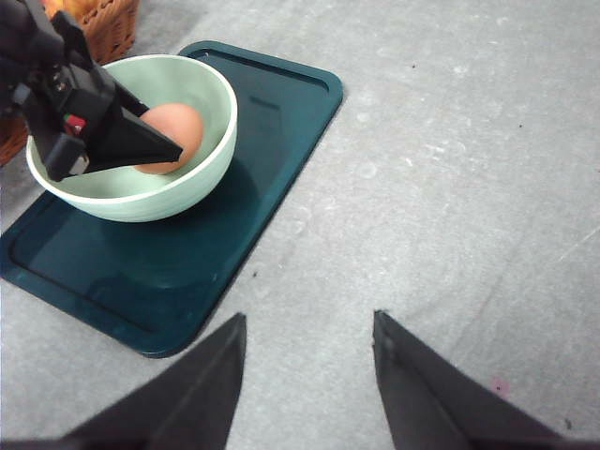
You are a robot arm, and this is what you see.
### Using depth, how far is the spot at x=30, y=242 from the spot at x=84, y=16, in meters? Digits only.
0.186

### Does the spot at x=391, y=244 or the spot at x=85, y=79 sit farther from the camera?
spot at x=391, y=244

### Determine whether the spot at x=557, y=408 is positioned farther from the camera than the spot at x=499, y=80. Answer yes or no.
no

### How far into the scene is the spot at x=450, y=203, counting from the camera, in meters? Digits only.
0.303

